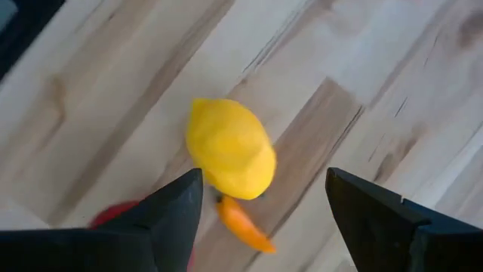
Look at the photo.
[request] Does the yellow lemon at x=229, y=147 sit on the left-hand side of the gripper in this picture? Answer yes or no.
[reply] Yes
